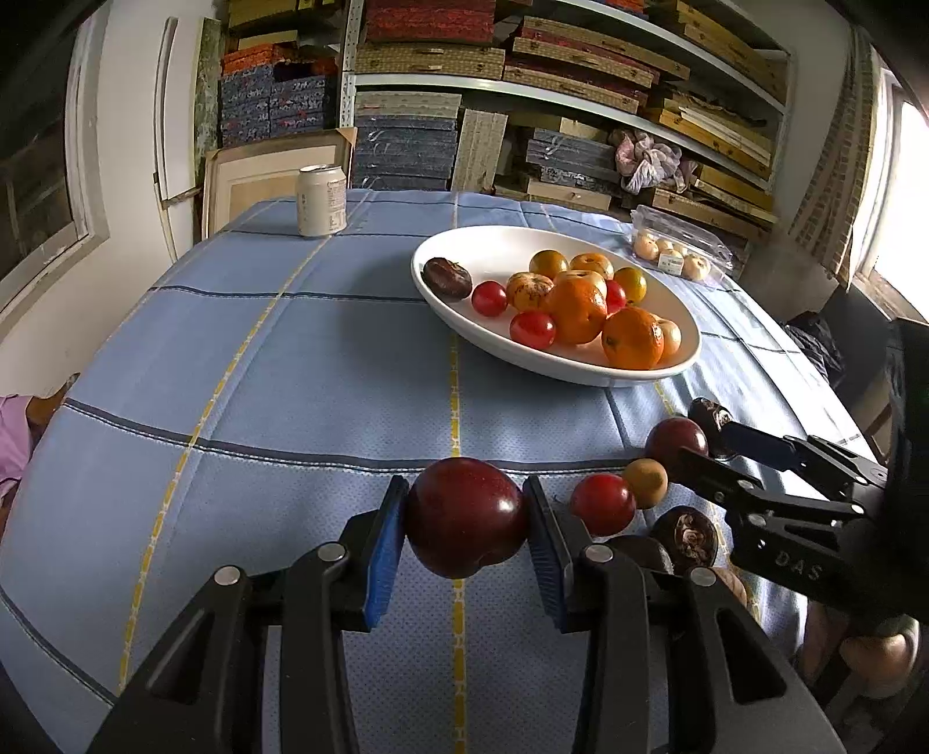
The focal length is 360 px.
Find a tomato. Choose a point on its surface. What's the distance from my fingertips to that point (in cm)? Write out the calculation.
Where the fingertips would meet: at (466, 488), depth: about 13.1 cm
Tomato: at (530, 328), depth: about 22.6 cm
Forward = object depth - fingertip depth = 22.6 - 13.1 = 9.5 cm
Right of the fingertips: about 4.1 cm
Down from the fingertips: about -7.8 cm
Distance = sqrt(forward^2 + right^2 + down^2) = sqrt(9.5^2 + 4.1^2 + (-7.8)^2) = 13.0 cm
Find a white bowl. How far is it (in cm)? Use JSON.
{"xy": [492, 252], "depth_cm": 35.2}
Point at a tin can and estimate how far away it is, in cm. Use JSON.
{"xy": [320, 184], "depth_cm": 33.8}
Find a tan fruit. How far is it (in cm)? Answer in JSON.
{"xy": [643, 475], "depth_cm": 16.6}
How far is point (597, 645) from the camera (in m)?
0.051
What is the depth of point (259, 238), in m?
0.371
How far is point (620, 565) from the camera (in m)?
0.071
